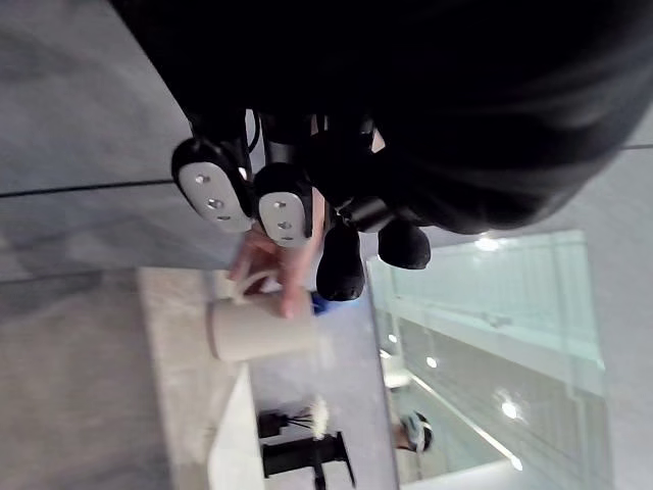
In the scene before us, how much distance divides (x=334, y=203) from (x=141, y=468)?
8.06 inches

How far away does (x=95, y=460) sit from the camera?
0.588 ft

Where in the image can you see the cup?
(259,330)

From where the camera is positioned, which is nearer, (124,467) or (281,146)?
(281,146)

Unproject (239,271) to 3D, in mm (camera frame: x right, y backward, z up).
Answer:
(-110, -341, -16)

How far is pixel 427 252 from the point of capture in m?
0.14

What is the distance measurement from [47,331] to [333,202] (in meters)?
0.20

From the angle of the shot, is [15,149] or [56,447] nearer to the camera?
[56,447]

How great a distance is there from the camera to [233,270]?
1.129ft

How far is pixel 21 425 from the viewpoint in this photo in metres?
0.17

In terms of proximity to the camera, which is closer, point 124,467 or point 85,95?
point 124,467

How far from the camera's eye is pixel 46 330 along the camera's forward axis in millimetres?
177

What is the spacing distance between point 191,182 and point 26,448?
0.680 feet

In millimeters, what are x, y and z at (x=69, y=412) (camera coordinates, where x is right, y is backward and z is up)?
(-157, -178, -91)

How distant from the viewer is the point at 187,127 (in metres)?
0.64

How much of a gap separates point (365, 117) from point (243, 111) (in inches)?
1.34

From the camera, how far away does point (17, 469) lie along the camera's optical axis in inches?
6.73

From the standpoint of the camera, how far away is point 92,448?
0.589ft
